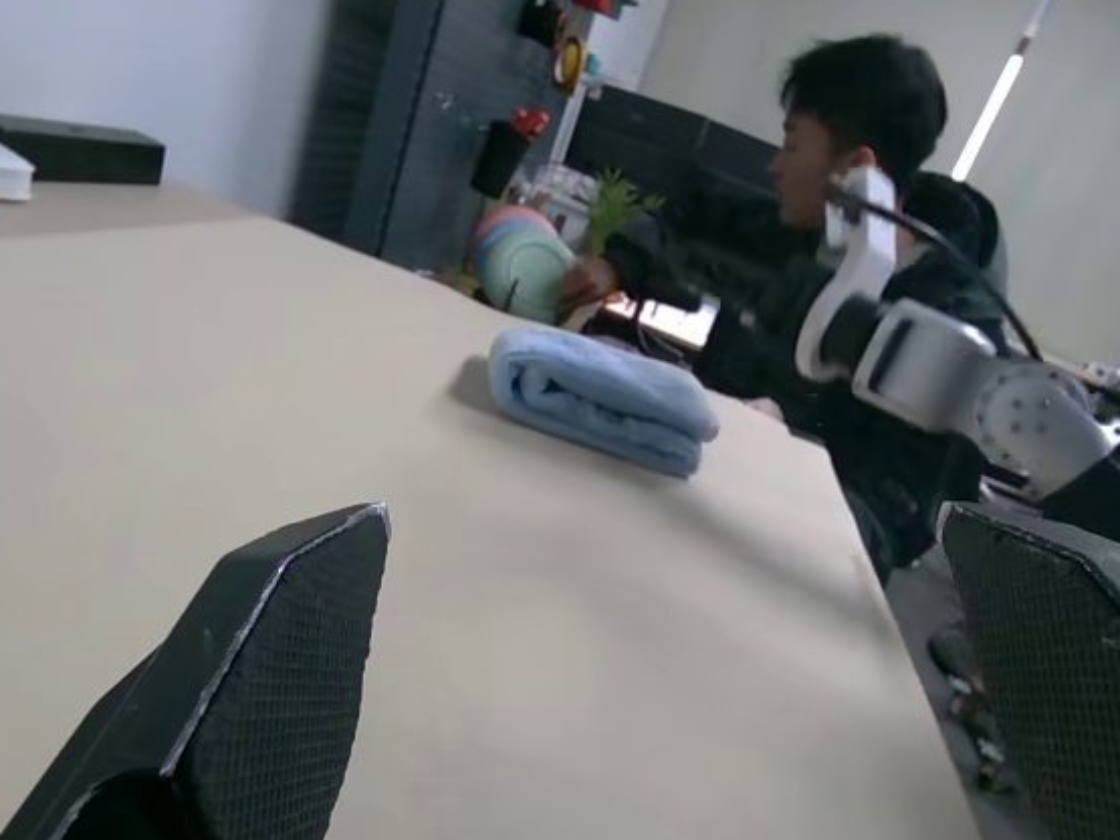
In this photo, of the towel at (x=604, y=396) and the person at (x=874, y=106), the more distant one is the person.
Judging from the image, the towel at (x=604, y=396) is about 156 mm long.
